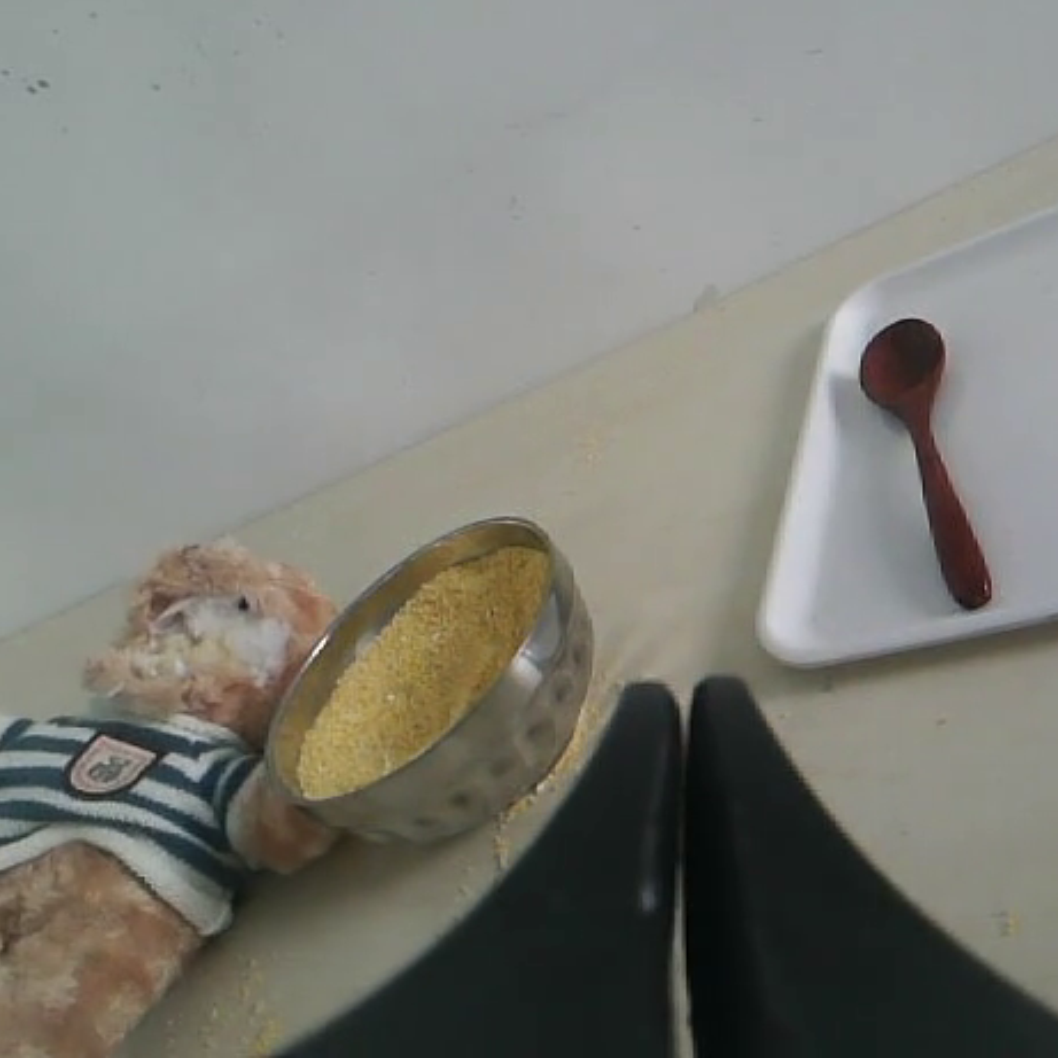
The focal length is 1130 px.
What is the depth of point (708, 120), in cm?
64.1
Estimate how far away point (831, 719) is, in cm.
38.7
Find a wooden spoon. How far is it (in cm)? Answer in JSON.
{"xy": [905, 359], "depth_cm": 50.8}
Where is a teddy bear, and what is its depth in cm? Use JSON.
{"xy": [120, 822], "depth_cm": 44.2}
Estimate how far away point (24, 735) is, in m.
0.476
